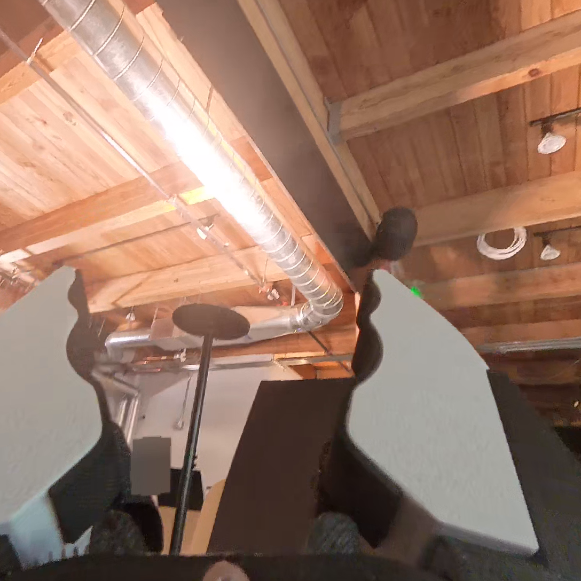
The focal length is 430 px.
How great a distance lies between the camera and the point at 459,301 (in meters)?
4.524

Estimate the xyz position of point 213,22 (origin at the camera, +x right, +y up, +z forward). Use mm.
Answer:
(-301, 997, 1578)

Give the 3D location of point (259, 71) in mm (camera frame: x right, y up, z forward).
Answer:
(-157, 964, 1903)

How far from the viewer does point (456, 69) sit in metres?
2.525

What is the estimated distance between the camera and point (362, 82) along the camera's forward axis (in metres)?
2.705

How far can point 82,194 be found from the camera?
12.091 ft

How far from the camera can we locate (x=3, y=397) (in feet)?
0.235

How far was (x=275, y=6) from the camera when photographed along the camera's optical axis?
88.07 inches

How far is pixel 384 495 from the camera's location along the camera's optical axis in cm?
6.9

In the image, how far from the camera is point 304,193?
85.89 inches

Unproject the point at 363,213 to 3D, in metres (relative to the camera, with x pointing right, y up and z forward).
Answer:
(0.488, 0.556, 3.226)

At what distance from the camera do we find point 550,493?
7.2cm
